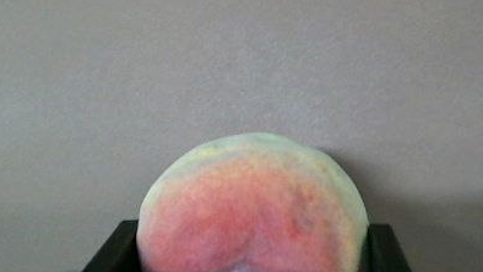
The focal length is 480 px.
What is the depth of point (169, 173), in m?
0.146
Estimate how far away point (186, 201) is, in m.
0.133
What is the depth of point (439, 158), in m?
0.187
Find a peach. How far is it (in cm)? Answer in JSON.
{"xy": [256, 207], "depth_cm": 13.1}
